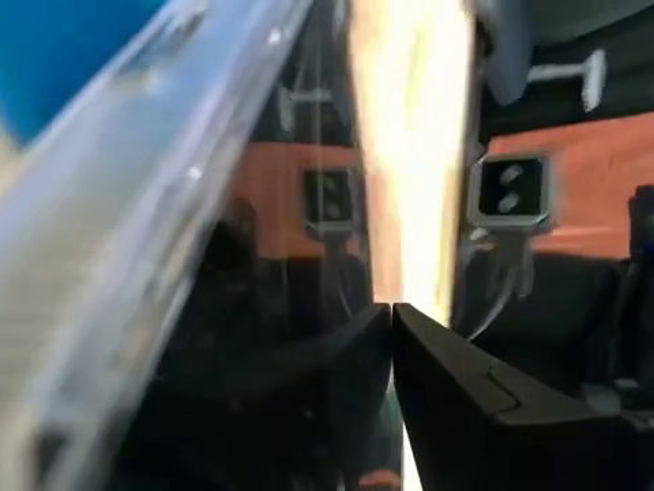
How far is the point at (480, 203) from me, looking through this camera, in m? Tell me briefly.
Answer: Roughly 0.27 meters from the viewpoint.
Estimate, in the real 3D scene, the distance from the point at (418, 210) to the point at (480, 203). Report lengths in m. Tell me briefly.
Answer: Just about 0.06 meters.
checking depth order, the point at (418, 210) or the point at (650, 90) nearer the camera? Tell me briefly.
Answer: The point at (418, 210) is closer.
